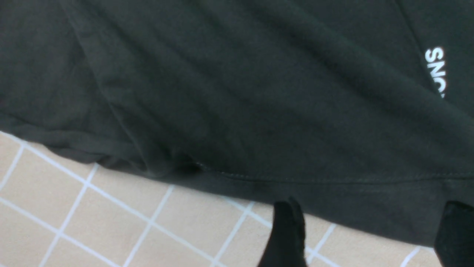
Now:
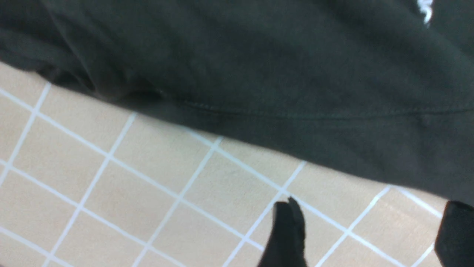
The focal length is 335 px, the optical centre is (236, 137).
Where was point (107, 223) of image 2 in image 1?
out of view
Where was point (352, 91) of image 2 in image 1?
[375, 158]
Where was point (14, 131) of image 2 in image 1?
[67, 200]
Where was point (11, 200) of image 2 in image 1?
[61, 265]
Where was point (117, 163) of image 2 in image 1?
[158, 228]
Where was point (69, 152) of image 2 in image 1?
[115, 219]
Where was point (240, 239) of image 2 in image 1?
out of view
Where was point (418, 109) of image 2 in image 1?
[440, 173]
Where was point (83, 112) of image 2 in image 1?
[128, 183]
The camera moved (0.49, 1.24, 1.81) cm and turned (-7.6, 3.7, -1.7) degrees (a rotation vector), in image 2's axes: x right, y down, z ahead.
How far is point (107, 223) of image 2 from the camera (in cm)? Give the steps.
Match in image 1: out of view, so can't triangulate
Depth by eye ≈ 20.7 cm
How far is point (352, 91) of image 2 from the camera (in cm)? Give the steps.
Match in image 1: (375, 158)
Lens distortion: small
Without the rotation = (375, 158) rotated by (7.6, -3.7, 1.7) degrees = (350, 117)
Shift in y = 117 - 91 = 26 px
Pixels from centre = 117 - 137 = -20 px
Depth = (focal length × move down - pixels from centre × move ahead) / shift = (335 × 1.24 - (-20) × 1.81) / 26 = (415.4 - (-36.2)) / 26 = 451.6 / 26 = 17.4 cm
